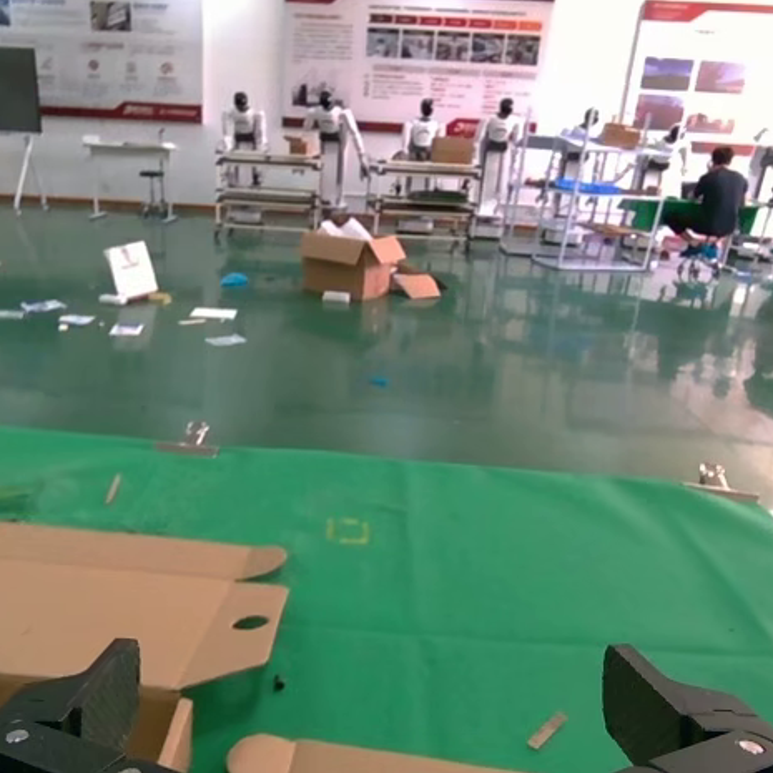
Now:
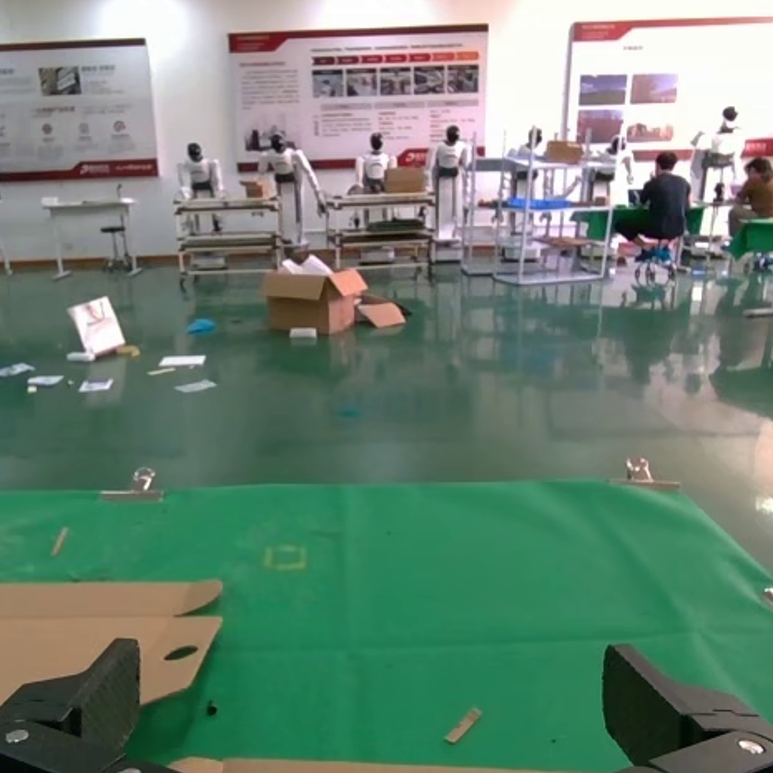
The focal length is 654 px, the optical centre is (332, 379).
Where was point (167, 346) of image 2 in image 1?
[195, 297]
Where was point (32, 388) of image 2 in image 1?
[63, 326]
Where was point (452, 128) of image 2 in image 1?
[507, 101]
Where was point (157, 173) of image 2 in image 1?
[200, 120]
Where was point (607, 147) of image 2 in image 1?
[665, 135]
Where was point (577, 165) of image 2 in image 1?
[632, 151]
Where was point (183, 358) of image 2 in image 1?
[215, 310]
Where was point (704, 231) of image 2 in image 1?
[755, 232]
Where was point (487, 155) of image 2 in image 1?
[539, 132]
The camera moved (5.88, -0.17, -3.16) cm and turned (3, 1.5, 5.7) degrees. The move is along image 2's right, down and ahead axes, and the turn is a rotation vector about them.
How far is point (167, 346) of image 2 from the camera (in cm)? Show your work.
In image 1: (195, 297)
Lens distortion: small
Corrected for the turn = (195, 297) rotated by (-3, -1.5, -5.7) degrees = (172, 346)
Parallax in x = 172 − 167 = 5 px, too small to triangulate
Depth ≈ 431.4 cm
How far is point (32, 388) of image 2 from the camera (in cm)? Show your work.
In image 1: (63, 326)
Lens distortion: small
Corrected for the turn = (63, 326) rotated by (-3, -1.5, -5.7) degrees = (41, 388)
Parallax in x = 41 − 32 = 9 px, too small to triangulate
Depth ≈ 363.8 cm
